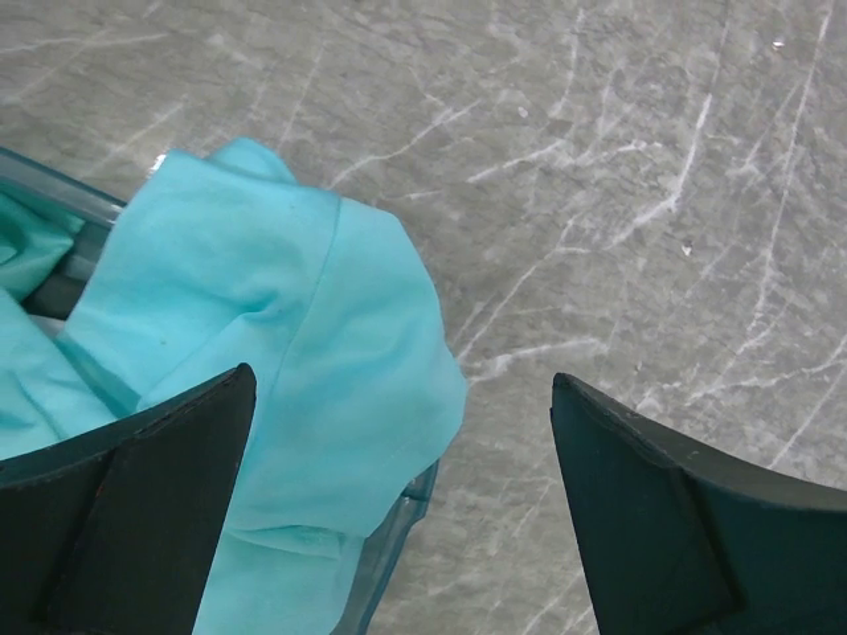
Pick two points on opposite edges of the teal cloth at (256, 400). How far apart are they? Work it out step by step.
Actual size ≈ 17.6 cm
Endpoints: (85, 292), (400, 491)
Size in pixels = √((400 − 85)² + (491 − 292)²) = 373 px
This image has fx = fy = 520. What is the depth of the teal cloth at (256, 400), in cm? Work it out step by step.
Depth = focal length × actual size / size in pixels = 520 × 17.6 / 373 = 24.5 cm
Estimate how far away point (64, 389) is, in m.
0.22
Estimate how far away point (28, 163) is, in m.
0.22
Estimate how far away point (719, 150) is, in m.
0.42
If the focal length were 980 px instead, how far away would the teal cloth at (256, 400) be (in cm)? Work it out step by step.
Depth = focal length × actual size / size in pixels = 980 × 17.6 / 373 = 46.2 cm
